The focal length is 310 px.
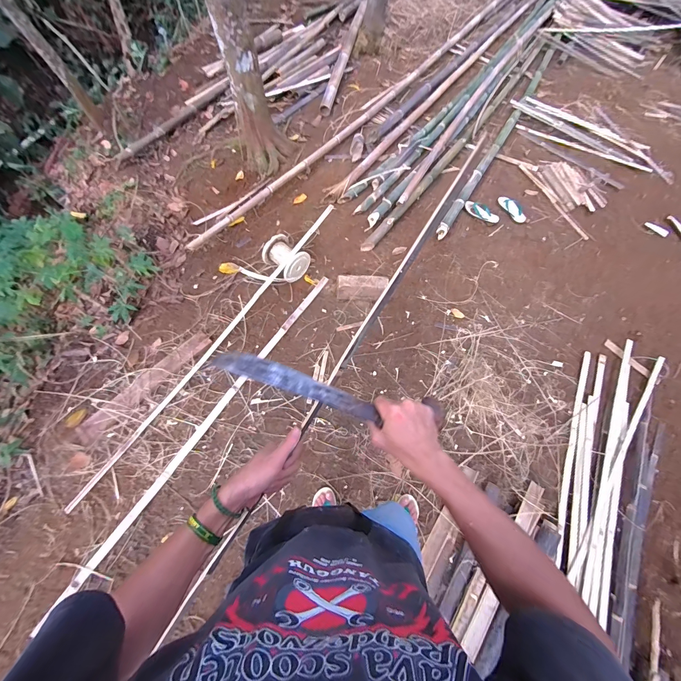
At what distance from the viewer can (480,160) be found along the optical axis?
217.5 centimetres

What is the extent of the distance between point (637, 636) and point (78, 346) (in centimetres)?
284.2

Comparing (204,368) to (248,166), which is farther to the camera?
(248,166)

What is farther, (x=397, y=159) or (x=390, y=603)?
(x=397, y=159)

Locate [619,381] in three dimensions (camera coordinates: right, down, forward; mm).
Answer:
(1484, 217, 1633)

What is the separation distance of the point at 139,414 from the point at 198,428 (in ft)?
0.946

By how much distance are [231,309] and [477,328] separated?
54.32 inches

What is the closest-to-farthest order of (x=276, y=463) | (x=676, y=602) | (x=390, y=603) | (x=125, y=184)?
(x=390, y=603) → (x=276, y=463) → (x=676, y=602) → (x=125, y=184)

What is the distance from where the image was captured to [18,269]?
190.0 centimetres

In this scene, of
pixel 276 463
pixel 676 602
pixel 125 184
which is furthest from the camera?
pixel 125 184

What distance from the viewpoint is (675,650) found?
1.217 metres

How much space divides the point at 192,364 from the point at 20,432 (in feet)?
2.745

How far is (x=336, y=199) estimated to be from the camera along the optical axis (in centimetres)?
203.2

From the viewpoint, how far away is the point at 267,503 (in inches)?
52.16

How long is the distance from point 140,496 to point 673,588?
2277mm

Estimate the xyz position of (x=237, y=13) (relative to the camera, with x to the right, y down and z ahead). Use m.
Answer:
(-0.494, -1.573, 1.474)

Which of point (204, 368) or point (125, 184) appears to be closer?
point (204, 368)

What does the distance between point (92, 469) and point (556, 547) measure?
200.8cm

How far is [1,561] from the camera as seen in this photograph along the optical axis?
1260 millimetres

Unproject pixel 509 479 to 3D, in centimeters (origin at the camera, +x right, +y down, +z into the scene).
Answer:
(76.0, 62.5, 138.2)

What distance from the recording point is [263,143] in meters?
2.043

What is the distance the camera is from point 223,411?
148.8 centimetres

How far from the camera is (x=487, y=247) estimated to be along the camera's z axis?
77.07 inches
